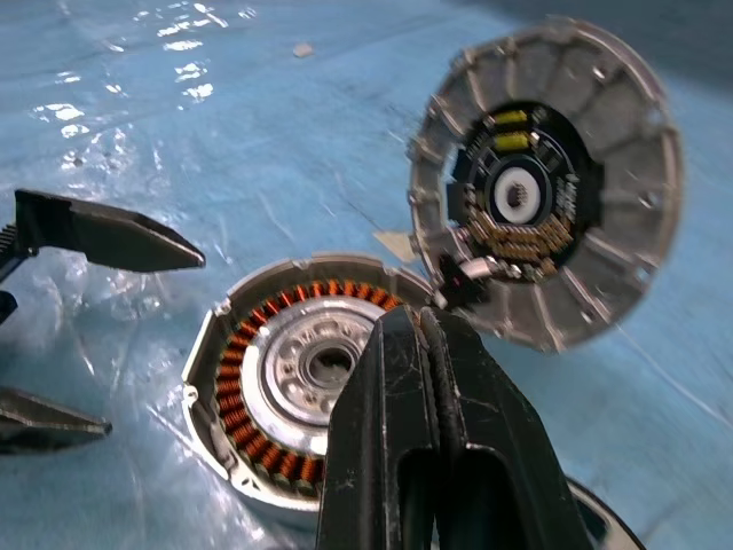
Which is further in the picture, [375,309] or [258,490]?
[375,309]

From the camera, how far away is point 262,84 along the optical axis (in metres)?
0.360

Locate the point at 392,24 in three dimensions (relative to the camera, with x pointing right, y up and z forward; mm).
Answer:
(31, 248, 439)

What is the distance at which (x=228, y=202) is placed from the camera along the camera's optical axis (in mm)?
261

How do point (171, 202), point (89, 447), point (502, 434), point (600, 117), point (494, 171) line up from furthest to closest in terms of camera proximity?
1. point (171, 202)
2. point (89, 447)
3. point (494, 171)
4. point (600, 117)
5. point (502, 434)

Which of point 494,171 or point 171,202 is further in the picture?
point 171,202

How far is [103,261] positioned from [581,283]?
0.591 ft

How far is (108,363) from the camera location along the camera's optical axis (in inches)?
7.52

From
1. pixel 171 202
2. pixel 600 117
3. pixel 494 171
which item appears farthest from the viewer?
pixel 171 202

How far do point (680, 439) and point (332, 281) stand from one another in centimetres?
14.2

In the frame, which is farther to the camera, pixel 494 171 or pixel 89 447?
pixel 89 447

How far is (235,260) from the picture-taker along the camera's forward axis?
0.229 meters

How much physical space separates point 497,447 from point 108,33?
54.6 centimetres

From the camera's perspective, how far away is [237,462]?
0.135 m

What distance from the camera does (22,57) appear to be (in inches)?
16.29

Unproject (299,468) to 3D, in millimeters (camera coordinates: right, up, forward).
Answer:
(-19, -58, 136)

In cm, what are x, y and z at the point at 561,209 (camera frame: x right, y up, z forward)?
(5.7, 1.9, 12.8)

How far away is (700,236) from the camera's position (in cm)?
23.1

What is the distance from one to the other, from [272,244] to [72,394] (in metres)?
0.111

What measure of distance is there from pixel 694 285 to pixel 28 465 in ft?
0.951

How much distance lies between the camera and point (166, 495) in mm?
156

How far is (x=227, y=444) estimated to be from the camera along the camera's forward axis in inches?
5.50
